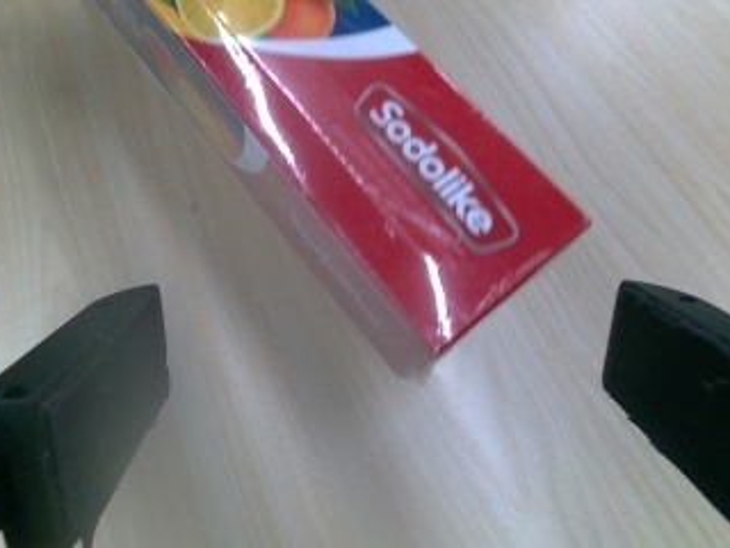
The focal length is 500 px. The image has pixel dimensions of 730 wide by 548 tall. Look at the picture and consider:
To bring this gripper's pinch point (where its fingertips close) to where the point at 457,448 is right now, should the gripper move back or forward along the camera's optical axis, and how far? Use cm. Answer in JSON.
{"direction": "forward", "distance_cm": 11.5}

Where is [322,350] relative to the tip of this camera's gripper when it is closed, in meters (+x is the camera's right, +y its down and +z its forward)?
(-0.024, 0.031, 0.129)

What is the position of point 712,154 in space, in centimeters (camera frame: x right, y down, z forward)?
(19.9, -6.9, 29.2)

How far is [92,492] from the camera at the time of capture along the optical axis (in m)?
0.068

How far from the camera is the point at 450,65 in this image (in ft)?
1.026

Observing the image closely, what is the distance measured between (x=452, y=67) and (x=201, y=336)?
0.221 m

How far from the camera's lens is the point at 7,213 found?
26.4 centimetres

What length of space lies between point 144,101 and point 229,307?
0.480ft

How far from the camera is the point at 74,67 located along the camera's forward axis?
30.4cm

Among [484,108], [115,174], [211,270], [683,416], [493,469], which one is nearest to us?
[683,416]

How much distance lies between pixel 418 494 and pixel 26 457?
0.620 ft

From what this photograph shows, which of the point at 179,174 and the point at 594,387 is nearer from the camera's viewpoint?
the point at 594,387

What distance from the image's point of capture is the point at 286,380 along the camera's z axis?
236 mm

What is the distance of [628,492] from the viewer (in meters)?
0.224

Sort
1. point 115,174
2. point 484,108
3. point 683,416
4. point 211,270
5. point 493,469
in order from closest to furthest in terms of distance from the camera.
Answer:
point 683,416 < point 493,469 < point 211,270 < point 115,174 < point 484,108

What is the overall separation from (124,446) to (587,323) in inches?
9.05

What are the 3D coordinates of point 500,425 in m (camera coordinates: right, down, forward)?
(0.062, 0.070, 0.232)

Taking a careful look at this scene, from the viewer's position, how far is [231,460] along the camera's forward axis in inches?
8.71

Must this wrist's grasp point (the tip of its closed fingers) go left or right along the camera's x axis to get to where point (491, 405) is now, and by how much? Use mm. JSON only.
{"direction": "right", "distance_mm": 56}

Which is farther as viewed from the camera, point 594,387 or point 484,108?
point 484,108

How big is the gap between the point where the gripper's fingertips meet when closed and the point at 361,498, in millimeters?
140

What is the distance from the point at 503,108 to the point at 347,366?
0.181 metres

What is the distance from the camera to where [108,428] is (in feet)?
0.236

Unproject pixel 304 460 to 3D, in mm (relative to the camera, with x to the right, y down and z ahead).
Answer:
(-27, 84, 223)

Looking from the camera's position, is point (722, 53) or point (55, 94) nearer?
point (55, 94)

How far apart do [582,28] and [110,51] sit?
30.6 cm

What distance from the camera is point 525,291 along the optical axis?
25.7 cm
